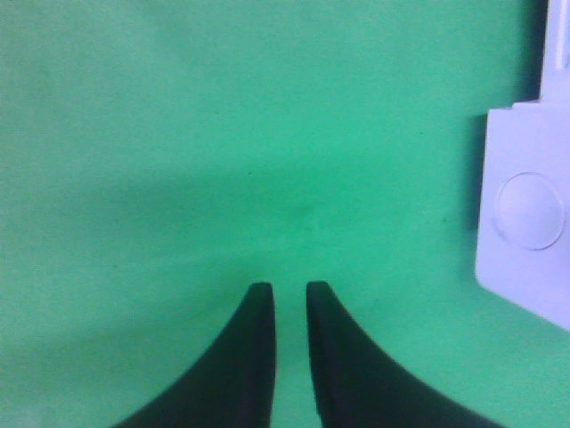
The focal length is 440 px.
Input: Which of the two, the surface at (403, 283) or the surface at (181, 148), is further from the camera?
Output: The surface at (403, 283) is the more distant one.
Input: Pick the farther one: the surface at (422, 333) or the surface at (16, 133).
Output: The surface at (422, 333).
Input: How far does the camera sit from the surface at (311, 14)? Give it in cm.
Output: Approximately 19 centimetres.
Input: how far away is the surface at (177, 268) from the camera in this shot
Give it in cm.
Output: Roughly 20 centimetres.
